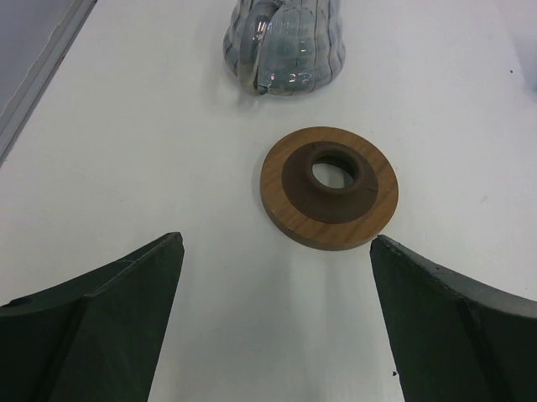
1. How far is the grey translucent handled cup from the end effector fingertips?
A. 16.7 centimeters
B. 7.6 centimeters
A.
